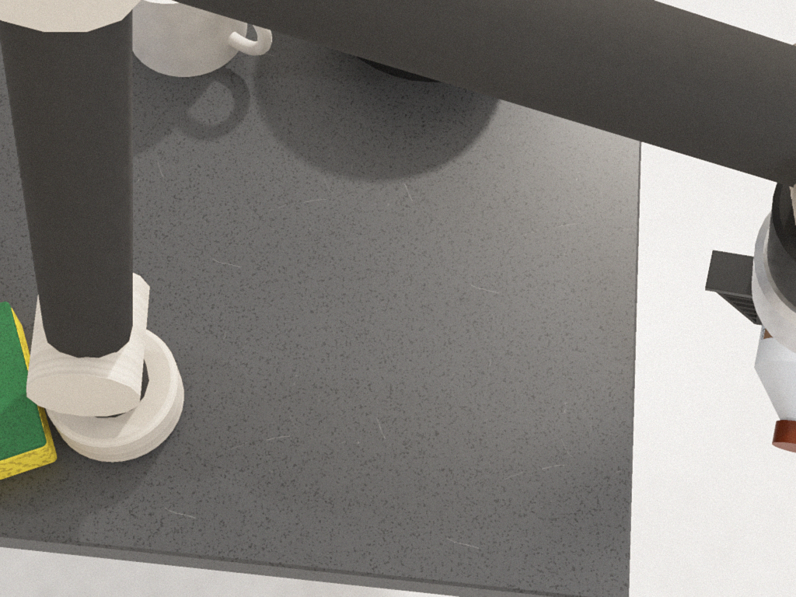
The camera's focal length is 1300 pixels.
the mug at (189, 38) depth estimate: 91.6 centimeters
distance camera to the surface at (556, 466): 82.7 centimeters
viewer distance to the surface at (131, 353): 73.6 centimeters
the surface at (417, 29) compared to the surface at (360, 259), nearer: the surface at (417, 29)
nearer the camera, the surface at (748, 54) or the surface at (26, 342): the surface at (748, 54)
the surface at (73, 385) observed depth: 72.7 centimeters
